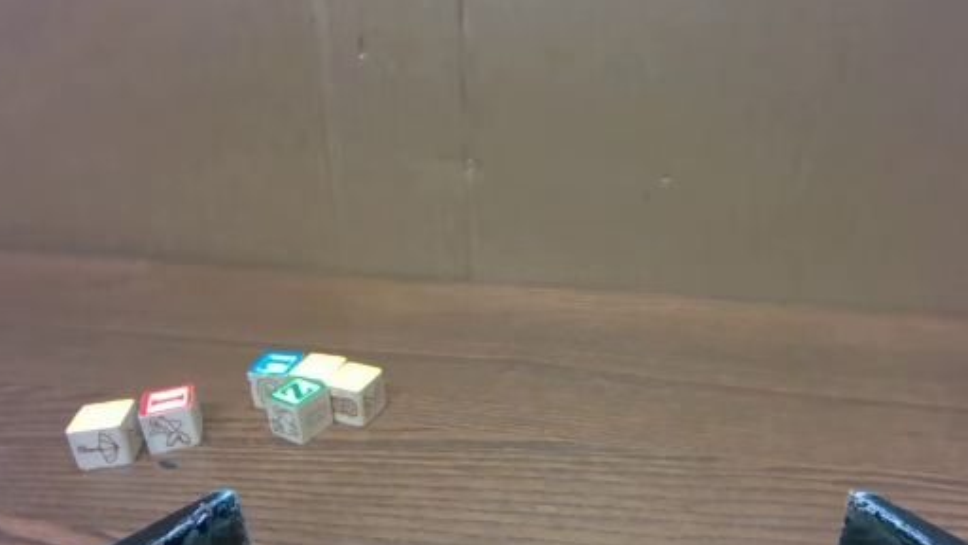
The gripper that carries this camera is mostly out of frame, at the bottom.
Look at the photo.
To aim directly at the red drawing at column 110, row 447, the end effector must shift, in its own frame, down.
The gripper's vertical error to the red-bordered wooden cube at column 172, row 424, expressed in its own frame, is 16.5 cm down.
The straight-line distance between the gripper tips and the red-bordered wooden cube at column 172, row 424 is 38.4 cm.
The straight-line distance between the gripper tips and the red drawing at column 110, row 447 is 39.7 cm.
